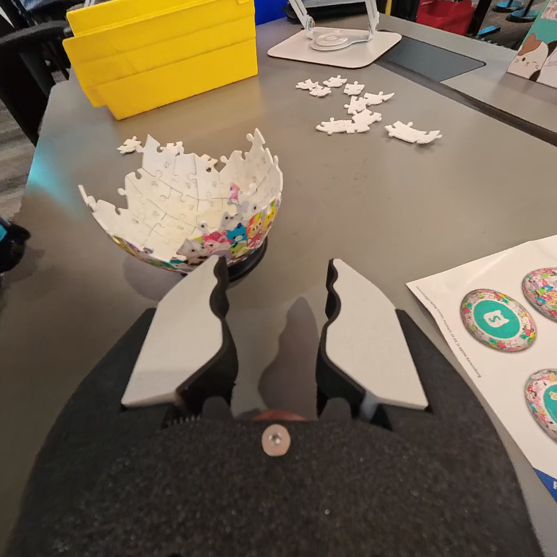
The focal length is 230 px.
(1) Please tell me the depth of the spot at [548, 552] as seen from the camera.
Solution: roughly 107 mm
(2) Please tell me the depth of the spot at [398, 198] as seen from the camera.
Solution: roughly 234 mm
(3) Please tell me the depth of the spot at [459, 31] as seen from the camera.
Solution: roughly 1788 mm
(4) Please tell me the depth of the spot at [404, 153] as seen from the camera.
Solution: roughly 270 mm
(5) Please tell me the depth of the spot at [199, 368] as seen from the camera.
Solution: roughly 67 mm
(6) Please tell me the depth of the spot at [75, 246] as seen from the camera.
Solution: roughly 250 mm
